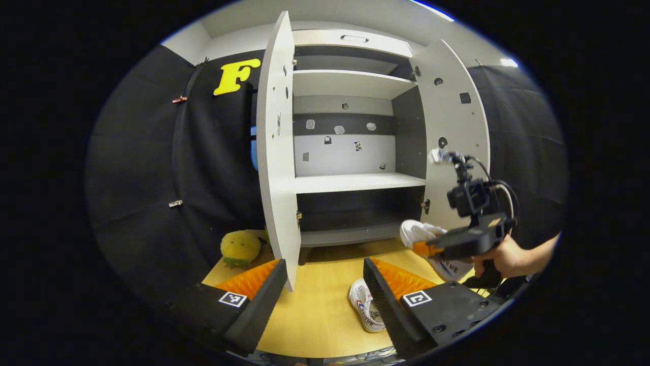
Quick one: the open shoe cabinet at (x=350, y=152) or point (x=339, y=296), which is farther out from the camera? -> Probably the open shoe cabinet at (x=350, y=152).
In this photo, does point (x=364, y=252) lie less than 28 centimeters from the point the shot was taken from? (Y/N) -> N.
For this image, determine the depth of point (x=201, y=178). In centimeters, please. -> Approximately 75.1 centimeters.
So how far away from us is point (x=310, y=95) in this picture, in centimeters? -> About 66.3 centimeters.
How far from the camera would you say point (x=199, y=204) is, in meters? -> 0.748 meters.
